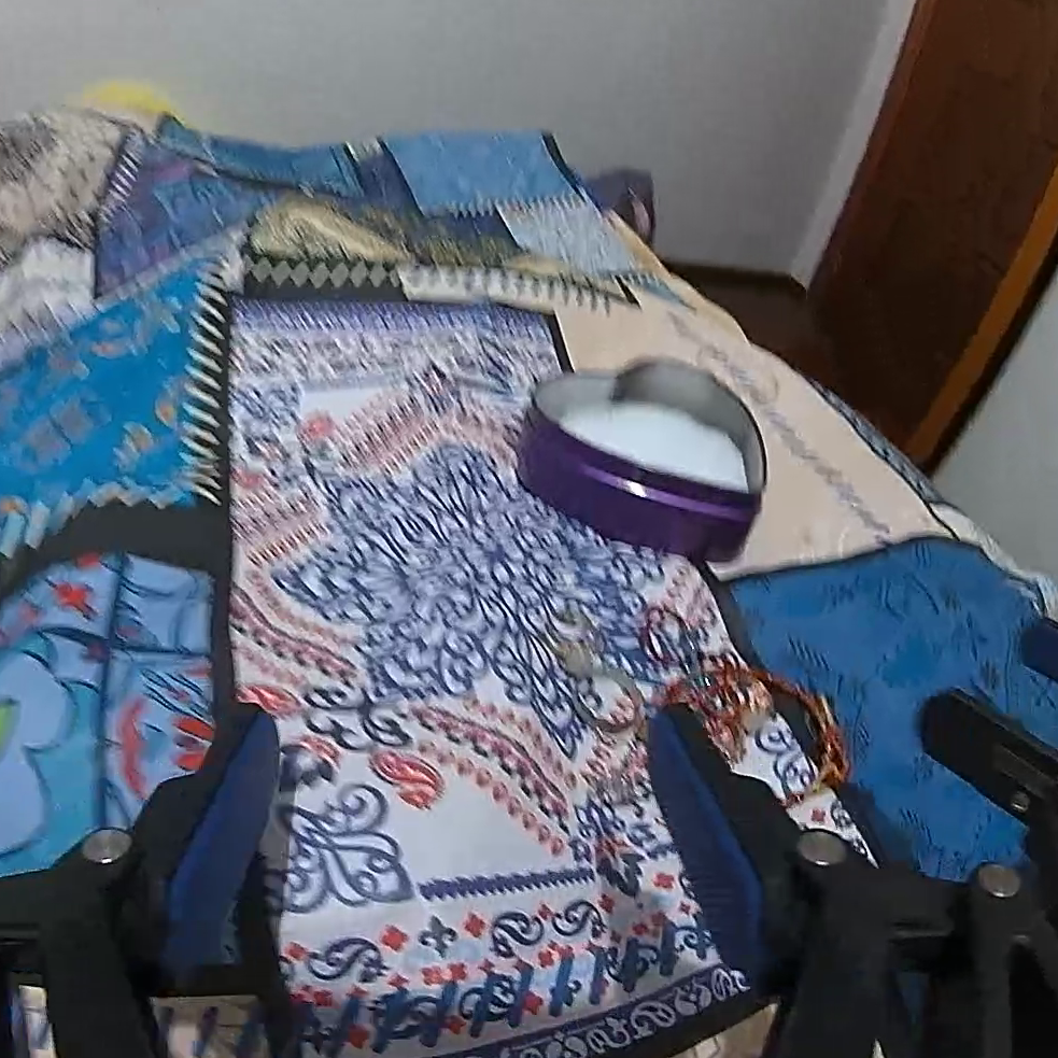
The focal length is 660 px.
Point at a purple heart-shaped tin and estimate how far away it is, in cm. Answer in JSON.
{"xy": [643, 469], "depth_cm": 22.3}
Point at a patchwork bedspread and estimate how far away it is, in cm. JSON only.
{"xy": [54, 456], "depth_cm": 21.0}
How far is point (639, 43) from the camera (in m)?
1.227
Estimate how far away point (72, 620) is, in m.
0.147
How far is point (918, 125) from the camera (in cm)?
130.6
